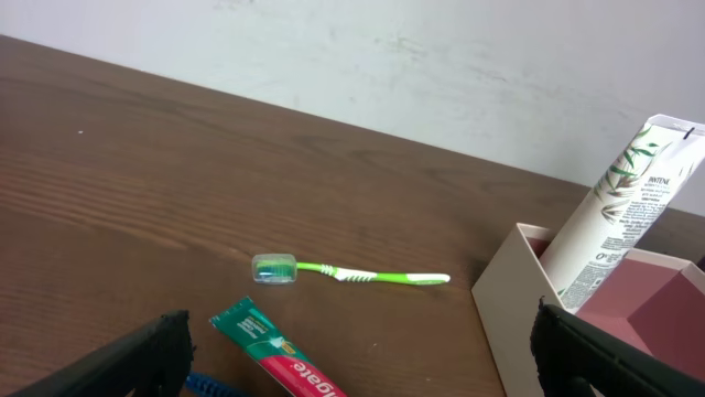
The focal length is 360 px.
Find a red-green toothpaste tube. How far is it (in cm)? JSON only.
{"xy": [240, 321], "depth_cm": 25.7}
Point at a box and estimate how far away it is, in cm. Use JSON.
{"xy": [644, 307], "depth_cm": 35.9}
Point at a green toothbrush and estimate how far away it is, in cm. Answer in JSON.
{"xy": [275, 266], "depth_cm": 30.6}
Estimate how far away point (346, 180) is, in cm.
47.1
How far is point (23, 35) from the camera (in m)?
0.539
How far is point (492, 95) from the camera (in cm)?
58.3
